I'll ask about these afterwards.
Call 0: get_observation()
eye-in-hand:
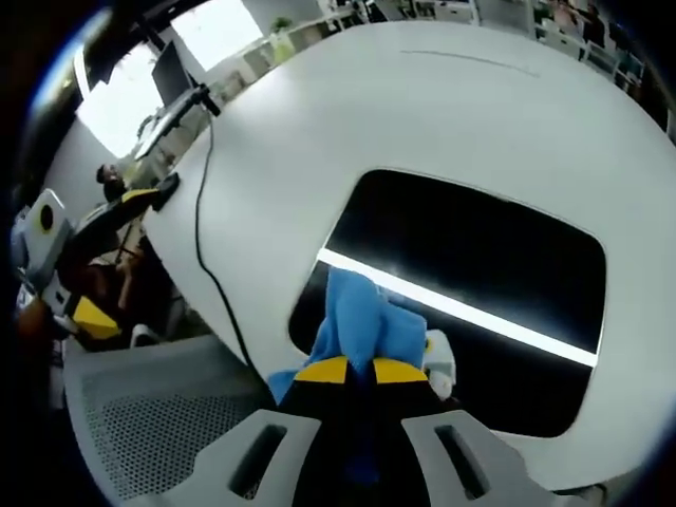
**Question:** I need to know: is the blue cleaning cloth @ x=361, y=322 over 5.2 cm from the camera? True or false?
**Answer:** True.

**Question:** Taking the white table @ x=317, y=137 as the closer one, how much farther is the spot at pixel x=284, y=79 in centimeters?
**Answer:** 17.0 cm.

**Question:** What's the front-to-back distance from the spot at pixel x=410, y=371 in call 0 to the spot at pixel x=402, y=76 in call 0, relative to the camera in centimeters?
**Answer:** 16.6 cm.

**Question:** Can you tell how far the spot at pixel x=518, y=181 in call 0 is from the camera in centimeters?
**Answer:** 14.1 cm.

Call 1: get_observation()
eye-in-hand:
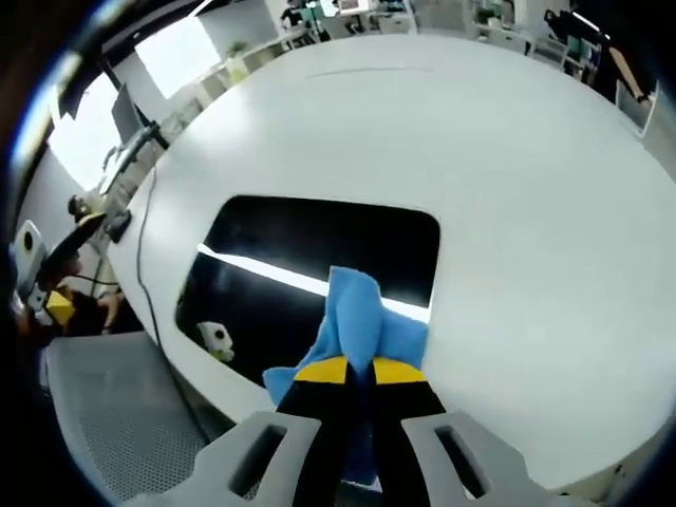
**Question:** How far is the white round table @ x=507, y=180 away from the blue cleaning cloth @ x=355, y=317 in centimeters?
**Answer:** 18.6 cm.

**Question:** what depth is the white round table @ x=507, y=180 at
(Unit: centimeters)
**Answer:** 16.2 cm.

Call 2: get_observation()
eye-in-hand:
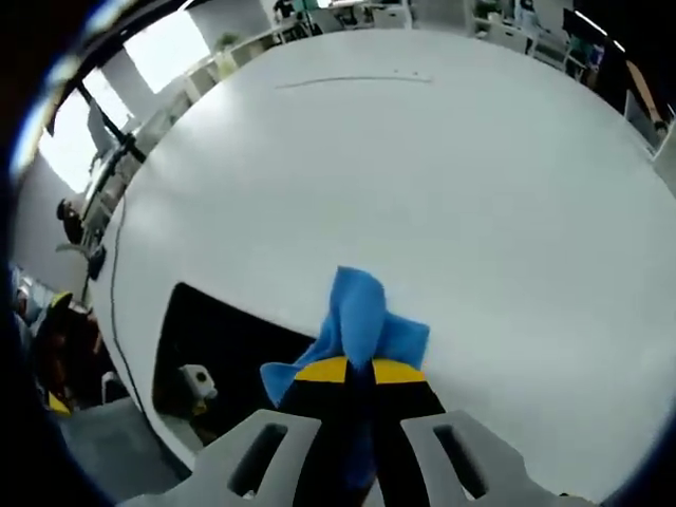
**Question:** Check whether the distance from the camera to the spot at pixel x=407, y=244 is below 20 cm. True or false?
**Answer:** True.

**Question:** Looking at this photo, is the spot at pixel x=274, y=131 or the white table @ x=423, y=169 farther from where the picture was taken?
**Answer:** The spot at pixel x=274, y=131.

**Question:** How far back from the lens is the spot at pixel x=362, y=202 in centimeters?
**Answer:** 17.3 cm.

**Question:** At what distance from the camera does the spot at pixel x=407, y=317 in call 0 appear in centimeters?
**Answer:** 11.5 cm.

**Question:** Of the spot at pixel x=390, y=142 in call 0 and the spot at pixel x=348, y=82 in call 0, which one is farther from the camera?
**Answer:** The spot at pixel x=348, y=82 in call 0.

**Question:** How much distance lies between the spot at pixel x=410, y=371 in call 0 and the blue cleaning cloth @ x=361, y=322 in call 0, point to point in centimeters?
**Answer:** 3.5 cm.

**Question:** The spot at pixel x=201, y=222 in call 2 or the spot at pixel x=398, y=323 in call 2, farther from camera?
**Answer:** The spot at pixel x=201, y=222 in call 2.

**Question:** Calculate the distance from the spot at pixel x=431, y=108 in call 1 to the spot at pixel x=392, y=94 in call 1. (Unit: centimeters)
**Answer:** 7.3 cm.

